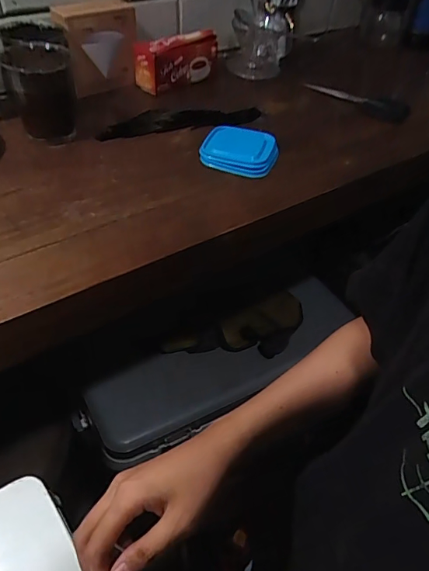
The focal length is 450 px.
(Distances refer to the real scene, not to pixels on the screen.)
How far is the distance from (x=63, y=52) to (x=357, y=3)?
0.706m

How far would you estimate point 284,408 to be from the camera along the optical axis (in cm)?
39.5

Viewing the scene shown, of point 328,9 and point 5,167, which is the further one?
point 328,9

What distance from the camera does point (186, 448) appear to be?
1.191 ft

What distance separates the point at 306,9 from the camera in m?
0.934

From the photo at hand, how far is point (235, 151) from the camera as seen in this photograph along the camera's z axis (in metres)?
0.624

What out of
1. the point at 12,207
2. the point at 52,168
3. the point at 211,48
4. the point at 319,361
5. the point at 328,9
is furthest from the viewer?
the point at 328,9

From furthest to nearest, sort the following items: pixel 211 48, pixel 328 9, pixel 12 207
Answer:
1. pixel 328 9
2. pixel 211 48
3. pixel 12 207

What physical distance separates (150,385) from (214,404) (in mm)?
102

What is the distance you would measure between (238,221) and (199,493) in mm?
309

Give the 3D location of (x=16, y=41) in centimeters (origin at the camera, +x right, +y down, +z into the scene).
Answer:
(-24.7, -30.4, 57.8)

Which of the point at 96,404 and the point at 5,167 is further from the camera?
the point at 96,404

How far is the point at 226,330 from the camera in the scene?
0.748m

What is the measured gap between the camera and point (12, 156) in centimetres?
59.0

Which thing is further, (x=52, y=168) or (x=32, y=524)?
(x=52, y=168)

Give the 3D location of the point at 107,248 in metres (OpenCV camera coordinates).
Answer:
(-0.114, -0.039, 0.485)

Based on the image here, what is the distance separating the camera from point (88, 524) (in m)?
0.333

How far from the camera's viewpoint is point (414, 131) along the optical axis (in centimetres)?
74.4

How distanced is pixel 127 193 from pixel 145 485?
0.354m

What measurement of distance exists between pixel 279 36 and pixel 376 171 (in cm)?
31.1

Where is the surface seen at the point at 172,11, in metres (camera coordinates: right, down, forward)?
(-0.069, -0.453, 0.767)

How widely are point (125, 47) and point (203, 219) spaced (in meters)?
0.362

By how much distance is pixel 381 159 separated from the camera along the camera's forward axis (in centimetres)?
66.0
